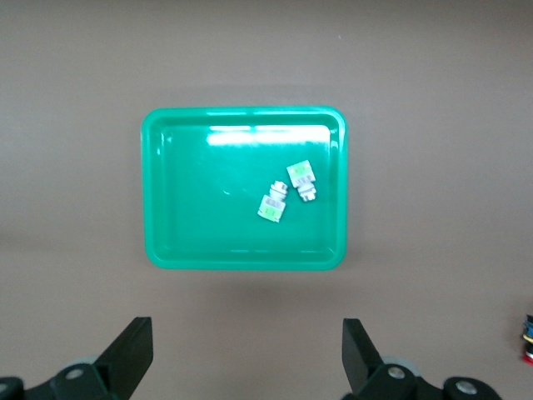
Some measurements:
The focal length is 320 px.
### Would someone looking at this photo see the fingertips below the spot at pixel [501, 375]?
No

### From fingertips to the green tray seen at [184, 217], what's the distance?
About 42.2 cm

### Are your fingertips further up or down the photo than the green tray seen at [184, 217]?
Down

